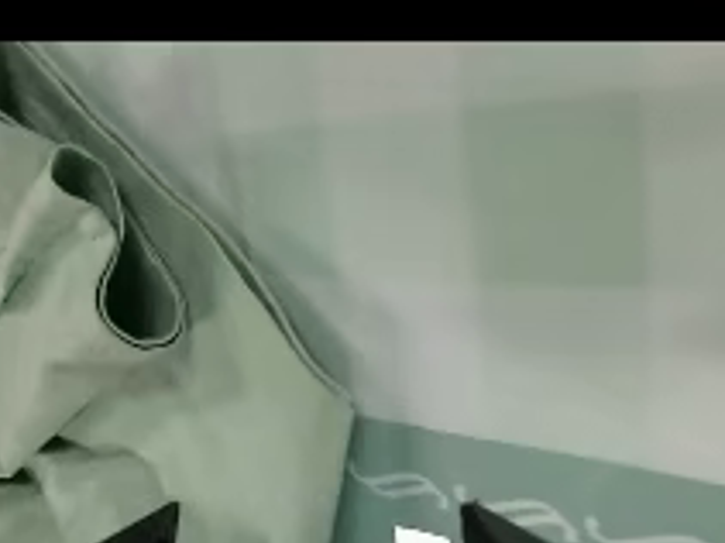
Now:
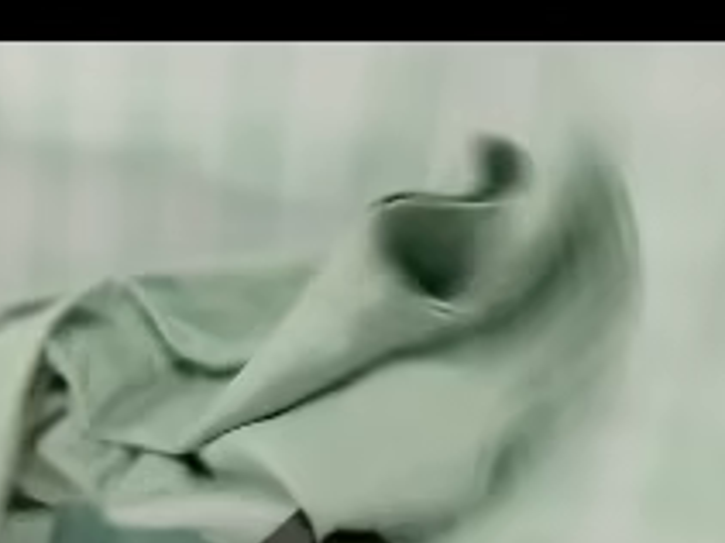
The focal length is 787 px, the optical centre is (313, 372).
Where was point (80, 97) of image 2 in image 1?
out of view
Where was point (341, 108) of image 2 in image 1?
out of view
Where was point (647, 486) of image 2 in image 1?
[476, 266]
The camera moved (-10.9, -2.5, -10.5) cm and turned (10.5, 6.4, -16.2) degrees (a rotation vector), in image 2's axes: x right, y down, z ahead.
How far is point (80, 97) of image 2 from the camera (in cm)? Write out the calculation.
Same point in image 1: out of view, so can't triangulate
Estimated depth ≈ 46.9 cm
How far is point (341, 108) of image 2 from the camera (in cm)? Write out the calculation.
Same point in image 1: out of view, so can't triangulate
Estimated depth ≈ 36.1 cm
